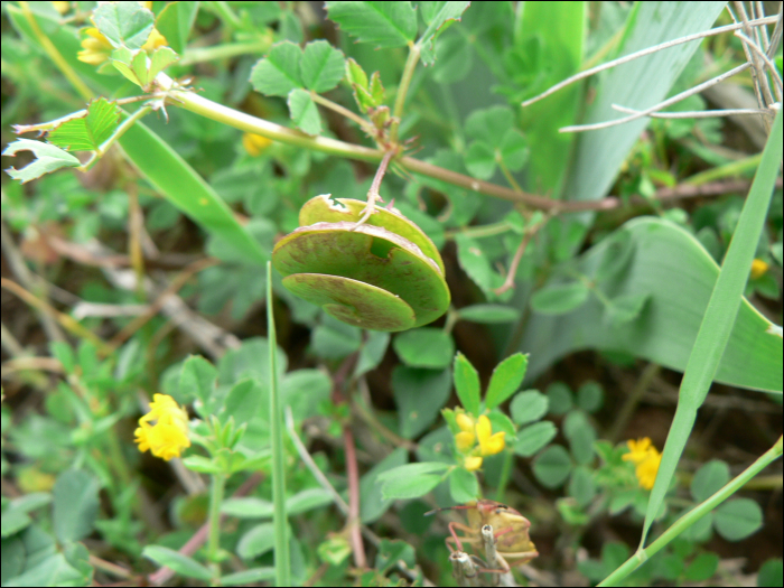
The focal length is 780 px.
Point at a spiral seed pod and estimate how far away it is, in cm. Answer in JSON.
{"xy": [364, 267], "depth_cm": 5.9}
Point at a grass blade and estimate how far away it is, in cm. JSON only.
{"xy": [717, 318], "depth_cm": 6.1}
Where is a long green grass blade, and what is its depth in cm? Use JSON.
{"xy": [278, 449], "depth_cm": 6.9}
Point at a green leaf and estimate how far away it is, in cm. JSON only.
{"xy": [187, 190], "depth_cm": 8.6}
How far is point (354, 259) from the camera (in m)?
0.058
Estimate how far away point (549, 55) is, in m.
0.090
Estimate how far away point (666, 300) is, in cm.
8.0
